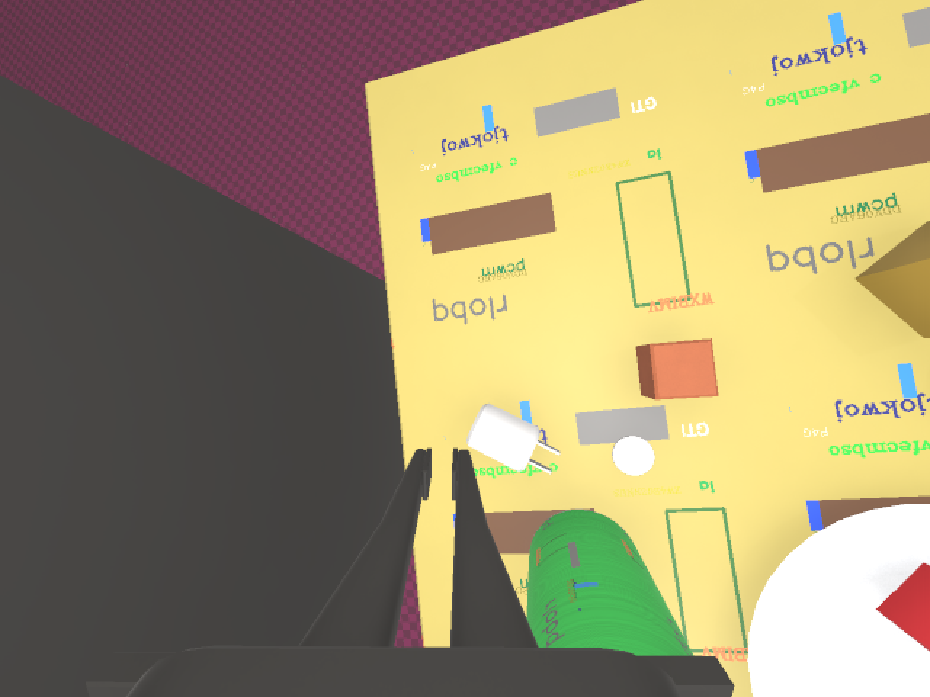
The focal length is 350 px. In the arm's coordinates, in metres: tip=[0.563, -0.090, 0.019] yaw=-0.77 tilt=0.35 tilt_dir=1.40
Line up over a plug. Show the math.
Plug: at (506, 439)
Spot straight below the gripper: (473, 428)
Offset right in the picture ≈ 0.025 m
Offset up in the picture ≈ -0.001 m
Picture right, in the arm's axes = (cos(yaw), sin(yaw)) = (cos(-0.77), sin(-0.77)) = (0.718, -0.696)
Picture up, in the arm's axes = (-sin(yaw), cos(yaw)) = (0.696, 0.718)
Move = offset right × picture right + offset up × picture up = 0.025 × (0.718, -0.696) + (-0.001) × (0.696, 0.718) = (0.017, -0.018) m
Goal = tip + move = (0.563, -0.090) + (0.017, -0.018) = (0.580, -0.108) m
Length of the move = √(0.017² + (-0.018)²) = 0.025 m
Already lined up (within 0.02 m)? 0.025 ≥ 0.02, so no
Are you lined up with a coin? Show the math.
Coin: at (632, 455)
Spot straight below the gripper: (473, 428)
Offset right in the picture ≈ 0.100 m
Offset up in the picture ≈ -0.011 m
Picture right, in the arm's axes = (cos(yaw), sin(yaw)) = (cos(-0.77), sin(-0.77)) = (0.718, -0.696)
Picture up, in the arm's axes = (-sin(yaw), cos(yaw)) = (0.696, 0.718)
Move = offset right × picture right + offset up × picture up = 0.100 × (0.718, -0.696) + (-0.011) × (0.696, 0.718) = (0.064, -0.077) m
Goal = tip + move = (0.563, -0.090) + (0.064, -0.077) = (0.627, -0.167) m
Length of the move = √(0.064² + (-0.077)²) = 0.100 m
Lined up (within 0.02 m)? 0.100 ≥ 0.02, so no
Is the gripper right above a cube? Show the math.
Cube: at (677, 369)
Spot straight below the gripper: (473, 428)
Offset right in the picture ≈ 0.116 m
Offset up in the picture ≈ 0.041 m
Picture right, in the arm's axes = (cos(yaw), sin(yaw)) = (cos(-0.77), sin(-0.77)) = (0.718, -0.696)
Picture up, in the arm's axes = (-sin(yaw), cos(yaw)) = (0.696, 0.718)
Move = offset right × picture right + offset up × picture up = 0.116 × (0.718, -0.696) + 0.041 × (0.696, 0.718) = (0.112, -0.051) m
Goal = tip + move = (0.563, -0.090) + (0.112, -0.051) = (0.675, -0.141) m
Length of the move = √(0.112² + (-0.051)²) = 0.123 m
Lined up (within 0.02 m)? 0.123 ≥ 0.02, so no
